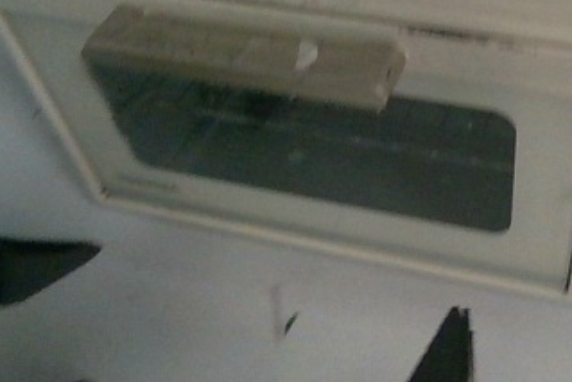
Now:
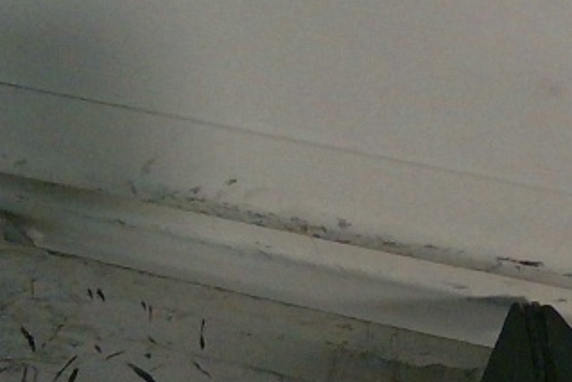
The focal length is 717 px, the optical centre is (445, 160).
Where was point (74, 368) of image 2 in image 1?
[163, 44]
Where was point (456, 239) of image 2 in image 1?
out of view
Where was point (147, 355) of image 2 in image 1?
[186, 44]
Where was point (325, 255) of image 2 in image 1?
[249, 7]
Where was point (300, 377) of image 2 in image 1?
[238, 49]
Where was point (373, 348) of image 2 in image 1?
[266, 41]
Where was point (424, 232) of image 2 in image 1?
out of view
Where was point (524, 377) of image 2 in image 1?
on the gripper
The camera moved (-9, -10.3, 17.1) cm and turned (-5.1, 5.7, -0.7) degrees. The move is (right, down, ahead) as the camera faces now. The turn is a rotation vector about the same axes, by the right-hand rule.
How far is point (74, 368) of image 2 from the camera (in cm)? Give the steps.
Match in image 1: (163, 44)
Lens distortion: small
Corrected for the turn = (163, 44) rotated by (5.1, -5.7, 0.7) degrees = (72, -34)
Shift in y = -34 - 368 = -402 px
Pixels from centre = -34 - 160 = -194 px
Depth = (focal length * move down - pixels from centre * move ahead) / shift = (717 * (-10.3) - (-194) * 17.1) / (-402) = (-7385.1 - (-3317.4)) / (-402) = -4067.7 / (-402) = 10.1 cm
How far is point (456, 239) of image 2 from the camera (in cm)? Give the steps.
Match in image 1: out of view, so can't triangulate
Depth by eye ~ 10.1 cm
